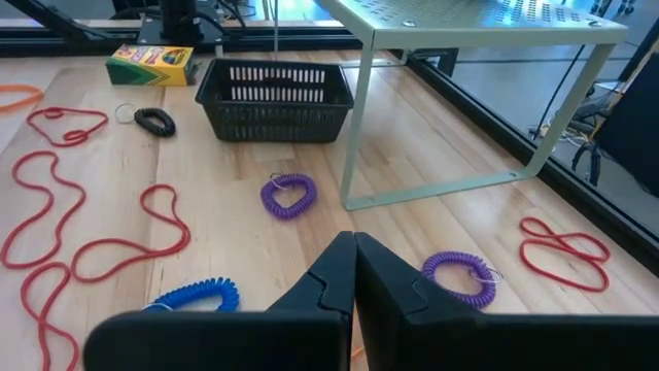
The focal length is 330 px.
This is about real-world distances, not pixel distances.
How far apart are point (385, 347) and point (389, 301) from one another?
1.2 centimetres

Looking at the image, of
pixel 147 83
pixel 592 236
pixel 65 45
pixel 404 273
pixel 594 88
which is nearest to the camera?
pixel 404 273

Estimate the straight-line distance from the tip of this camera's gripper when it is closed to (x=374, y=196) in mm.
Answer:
208

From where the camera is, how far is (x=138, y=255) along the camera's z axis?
243mm

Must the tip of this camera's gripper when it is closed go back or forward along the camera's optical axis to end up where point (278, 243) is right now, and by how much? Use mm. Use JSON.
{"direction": "forward", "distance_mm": 154}

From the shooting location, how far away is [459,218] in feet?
0.994

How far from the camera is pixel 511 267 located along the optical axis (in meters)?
0.266

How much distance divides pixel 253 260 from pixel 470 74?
10.225ft

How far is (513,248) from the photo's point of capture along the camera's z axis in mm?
280

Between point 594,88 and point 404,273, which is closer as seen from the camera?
point 404,273

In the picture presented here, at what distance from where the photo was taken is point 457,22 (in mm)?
235

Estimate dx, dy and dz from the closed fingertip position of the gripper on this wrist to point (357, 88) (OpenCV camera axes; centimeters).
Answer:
(1.2, -8.9, 12.6)

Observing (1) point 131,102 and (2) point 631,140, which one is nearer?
(1) point 131,102

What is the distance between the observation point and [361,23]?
214 mm

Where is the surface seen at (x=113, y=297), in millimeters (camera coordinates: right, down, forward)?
(-140, 71, 217)

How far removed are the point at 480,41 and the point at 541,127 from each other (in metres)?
2.457

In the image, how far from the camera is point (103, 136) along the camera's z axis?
34.9 cm

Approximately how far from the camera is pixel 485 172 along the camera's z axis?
0.361 metres

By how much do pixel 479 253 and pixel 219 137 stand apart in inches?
10.77

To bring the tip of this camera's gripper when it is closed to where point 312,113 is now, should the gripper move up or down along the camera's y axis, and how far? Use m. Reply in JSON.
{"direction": "up", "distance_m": 0.095}

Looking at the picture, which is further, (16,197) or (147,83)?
(147,83)

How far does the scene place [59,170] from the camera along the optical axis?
0.304 m

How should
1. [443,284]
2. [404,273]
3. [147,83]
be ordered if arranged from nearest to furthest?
[404,273] → [443,284] → [147,83]

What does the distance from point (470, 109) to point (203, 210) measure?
36.6 centimetres

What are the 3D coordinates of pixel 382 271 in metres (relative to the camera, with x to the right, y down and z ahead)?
(0.013, 0.019, 0.076)

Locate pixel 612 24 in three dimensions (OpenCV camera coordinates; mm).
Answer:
(231, -133, 267)

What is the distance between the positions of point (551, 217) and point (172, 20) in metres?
0.567
